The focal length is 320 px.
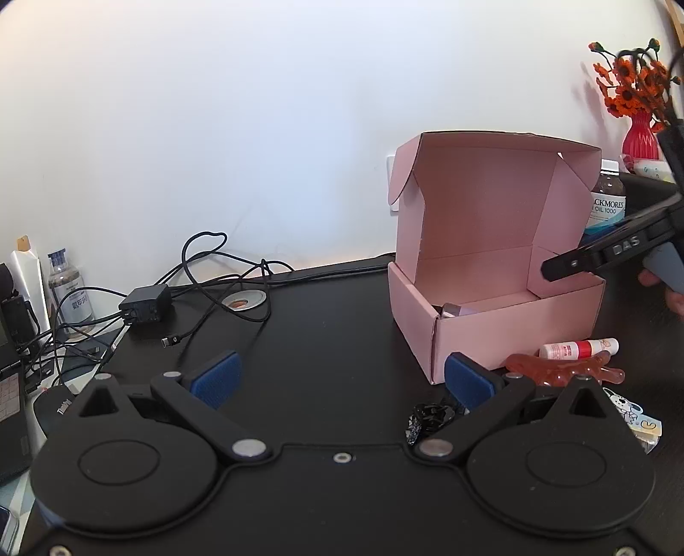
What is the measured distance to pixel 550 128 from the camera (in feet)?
1.696

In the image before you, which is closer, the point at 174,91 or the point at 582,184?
the point at 582,184

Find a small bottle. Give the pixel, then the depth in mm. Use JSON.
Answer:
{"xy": [69, 282], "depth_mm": 379}

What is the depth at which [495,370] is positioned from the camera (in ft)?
0.712

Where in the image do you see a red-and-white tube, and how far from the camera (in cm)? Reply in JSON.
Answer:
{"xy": [577, 347], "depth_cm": 19.9}

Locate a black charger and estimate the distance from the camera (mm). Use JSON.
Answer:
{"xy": [145, 306], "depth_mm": 338}

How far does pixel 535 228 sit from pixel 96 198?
0.615 metres

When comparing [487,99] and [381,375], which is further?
[487,99]

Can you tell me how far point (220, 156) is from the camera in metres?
0.423

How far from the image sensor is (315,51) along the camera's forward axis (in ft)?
1.307

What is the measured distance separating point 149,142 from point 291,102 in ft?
0.742

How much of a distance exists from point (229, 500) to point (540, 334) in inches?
9.55

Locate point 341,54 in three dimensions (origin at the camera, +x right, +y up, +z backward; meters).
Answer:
(-0.001, 0.349, -0.408)

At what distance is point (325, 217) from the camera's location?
486 millimetres

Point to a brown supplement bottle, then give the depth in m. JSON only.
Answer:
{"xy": [607, 197], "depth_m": 0.378}

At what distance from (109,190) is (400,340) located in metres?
0.478

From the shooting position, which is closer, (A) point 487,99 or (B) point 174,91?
(B) point 174,91

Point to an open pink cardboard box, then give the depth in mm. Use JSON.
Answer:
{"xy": [492, 278], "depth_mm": 316}

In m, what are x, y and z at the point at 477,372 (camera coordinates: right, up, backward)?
(0.049, -0.034, -0.105)

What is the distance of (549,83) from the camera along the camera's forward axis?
1.585 ft

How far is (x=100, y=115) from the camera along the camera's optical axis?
349mm

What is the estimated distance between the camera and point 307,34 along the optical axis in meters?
0.386
